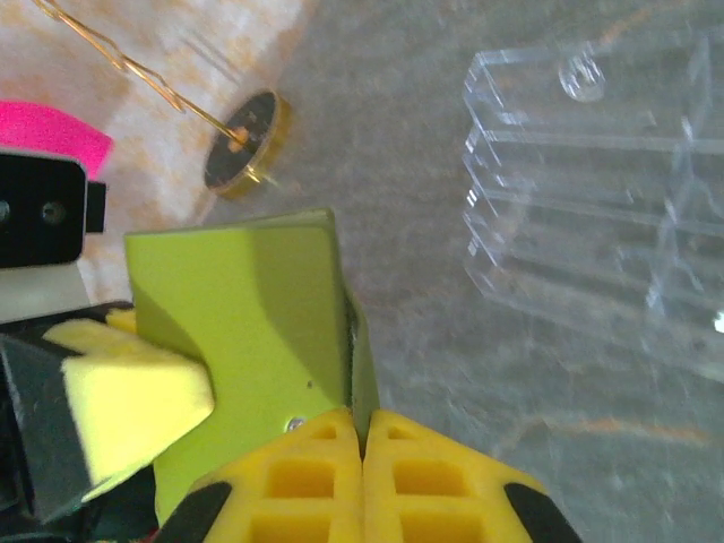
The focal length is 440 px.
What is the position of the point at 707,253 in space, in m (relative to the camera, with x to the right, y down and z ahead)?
(0.169, -0.007, 0.217)

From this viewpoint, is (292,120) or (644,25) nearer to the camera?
(644,25)

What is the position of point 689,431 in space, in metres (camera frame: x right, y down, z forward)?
(0.145, 0.074, 0.197)

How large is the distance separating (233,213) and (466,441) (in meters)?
0.406

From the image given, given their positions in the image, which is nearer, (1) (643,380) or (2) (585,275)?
(1) (643,380)

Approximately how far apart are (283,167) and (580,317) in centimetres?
37.6

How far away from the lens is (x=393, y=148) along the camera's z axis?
402 millimetres

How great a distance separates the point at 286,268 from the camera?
104mm

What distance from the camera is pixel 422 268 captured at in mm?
329

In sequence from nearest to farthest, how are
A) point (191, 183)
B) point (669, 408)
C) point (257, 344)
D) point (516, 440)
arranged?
1. point (257, 344)
2. point (669, 408)
3. point (516, 440)
4. point (191, 183)

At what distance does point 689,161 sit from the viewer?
0.179 m

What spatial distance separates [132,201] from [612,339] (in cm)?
62.2

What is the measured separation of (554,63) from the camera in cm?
32.2

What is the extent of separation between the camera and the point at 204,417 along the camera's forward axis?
4.86 inches

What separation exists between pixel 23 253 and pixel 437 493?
0.162m

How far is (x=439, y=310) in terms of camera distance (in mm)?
305

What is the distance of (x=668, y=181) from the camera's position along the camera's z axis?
0.615ft
